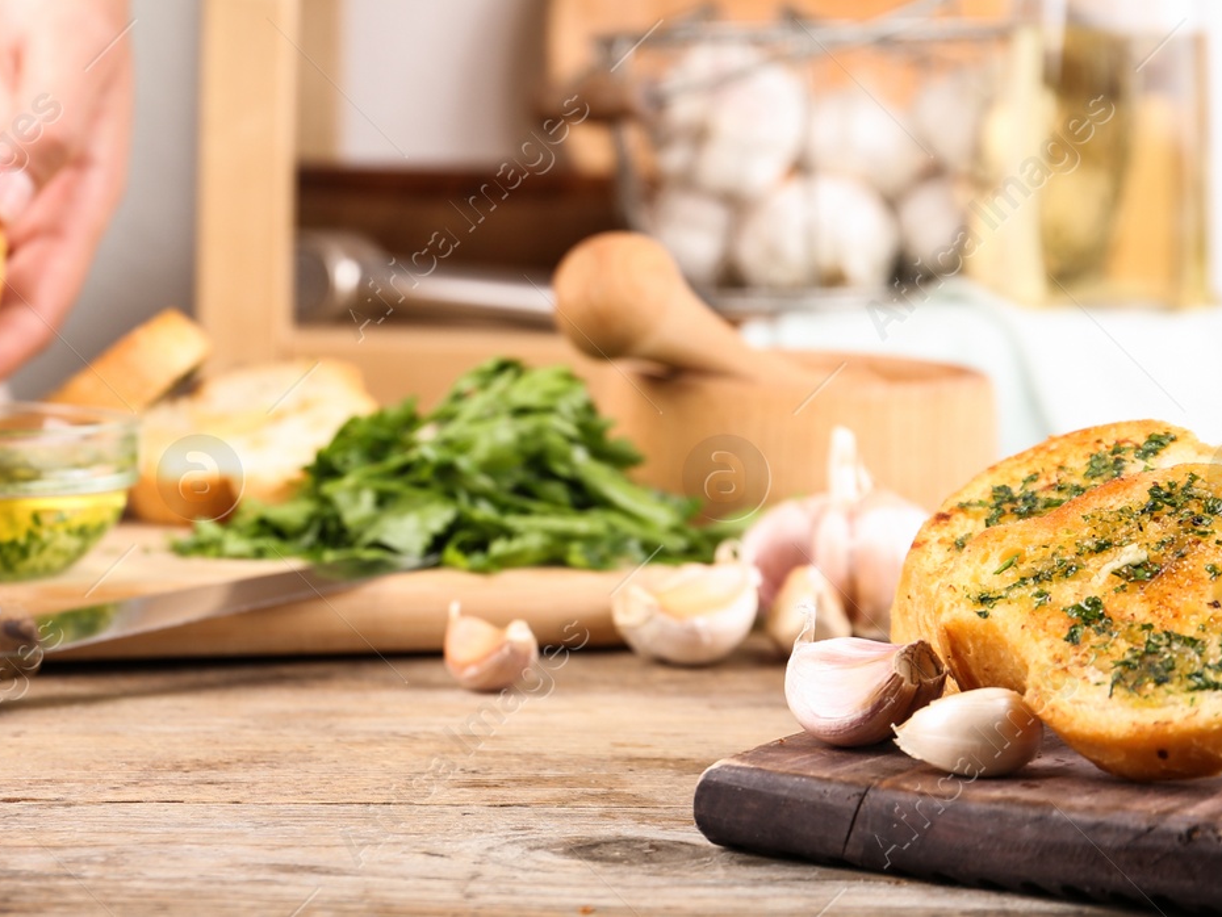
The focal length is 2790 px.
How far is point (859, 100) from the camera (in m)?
0.983
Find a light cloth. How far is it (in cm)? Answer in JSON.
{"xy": [1079, 360], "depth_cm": 94.4}
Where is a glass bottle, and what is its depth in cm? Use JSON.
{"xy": [1121, 29], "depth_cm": 98.5}
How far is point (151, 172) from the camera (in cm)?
107.4
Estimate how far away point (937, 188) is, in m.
0.989
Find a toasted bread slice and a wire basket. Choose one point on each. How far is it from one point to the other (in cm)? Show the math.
Toasted bread slice: pixel (1156, 619), depth ≈ 62.8 cm
Wire basket: pixel (803, 149), depth ≈ 97.7 cm
Gap in the image plane ≈ 12.1 cm
Depth gap = 97.7 - 62.8 = 34.9 cm
Straight-line distance = √(gap in the image plane² + depth gap²) = √(12.1² + 34.9²) = 36.9 cm
